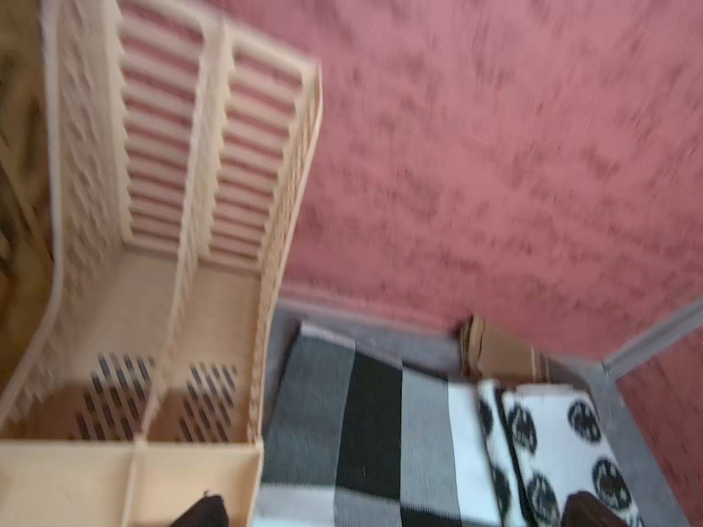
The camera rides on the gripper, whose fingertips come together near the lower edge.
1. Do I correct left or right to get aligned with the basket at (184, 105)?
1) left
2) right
1) left
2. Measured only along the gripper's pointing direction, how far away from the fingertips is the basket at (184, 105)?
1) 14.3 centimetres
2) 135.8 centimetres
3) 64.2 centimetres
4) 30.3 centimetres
4) 30.3 centimetres
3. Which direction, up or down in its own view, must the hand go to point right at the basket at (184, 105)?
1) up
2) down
1) up
